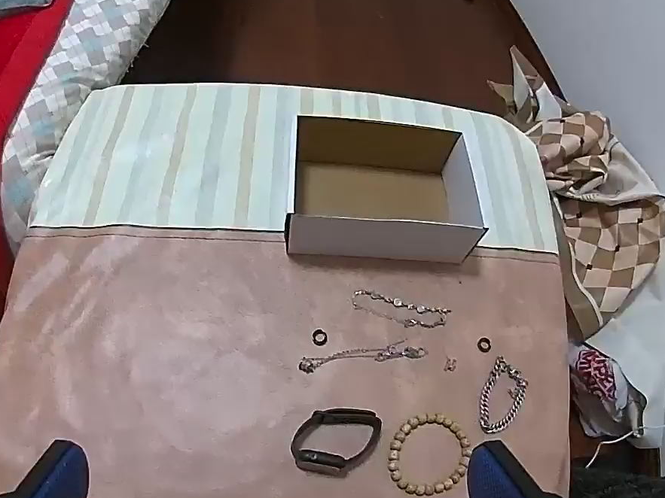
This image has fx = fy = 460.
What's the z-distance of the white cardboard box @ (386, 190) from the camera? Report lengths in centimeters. 47.5cm
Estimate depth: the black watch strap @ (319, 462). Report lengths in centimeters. 36.9cm
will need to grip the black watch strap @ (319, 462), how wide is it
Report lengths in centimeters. 7.4cm
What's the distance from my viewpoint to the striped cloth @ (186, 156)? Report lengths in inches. 19.3in
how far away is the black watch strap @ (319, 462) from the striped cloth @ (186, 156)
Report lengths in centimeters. 34.8cm
